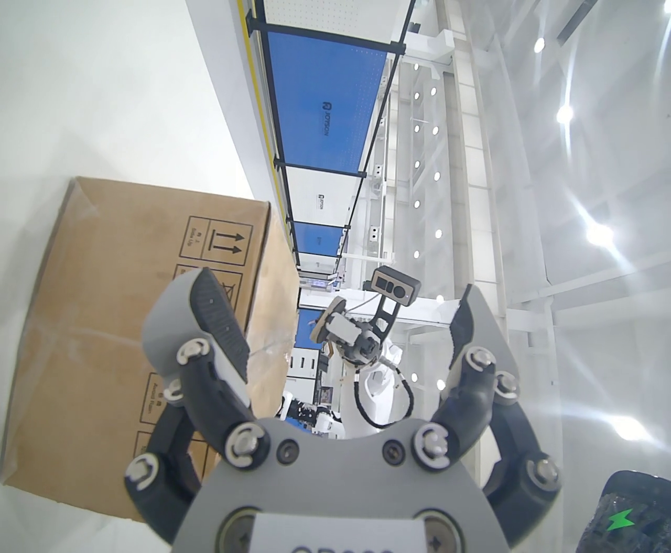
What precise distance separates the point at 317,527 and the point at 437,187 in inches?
276.21

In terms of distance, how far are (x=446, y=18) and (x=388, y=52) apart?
20.610ft

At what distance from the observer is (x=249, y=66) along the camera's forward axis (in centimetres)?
187.0

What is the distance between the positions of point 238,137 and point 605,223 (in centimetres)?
478.6

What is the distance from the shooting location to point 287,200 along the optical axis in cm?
372.7

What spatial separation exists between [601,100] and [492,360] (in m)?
5.608

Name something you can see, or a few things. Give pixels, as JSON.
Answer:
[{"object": "box", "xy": [106, 294]}]

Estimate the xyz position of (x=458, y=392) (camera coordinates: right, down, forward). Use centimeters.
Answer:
(3.5, 3.5, 7.4)

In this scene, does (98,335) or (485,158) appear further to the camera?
(485,158)

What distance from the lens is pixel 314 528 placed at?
4.7 cm

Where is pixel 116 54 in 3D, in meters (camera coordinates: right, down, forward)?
(-0.202, -0.198, 0.199)

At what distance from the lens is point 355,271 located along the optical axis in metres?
6.726

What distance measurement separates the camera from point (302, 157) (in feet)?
9.620

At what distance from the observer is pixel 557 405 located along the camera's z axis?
3.820 metres

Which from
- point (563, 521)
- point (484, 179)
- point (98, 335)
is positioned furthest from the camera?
point (484, 179)

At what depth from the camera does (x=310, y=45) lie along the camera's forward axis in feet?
6.012

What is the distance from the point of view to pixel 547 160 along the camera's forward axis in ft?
13.534

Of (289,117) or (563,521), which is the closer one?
(289,117)
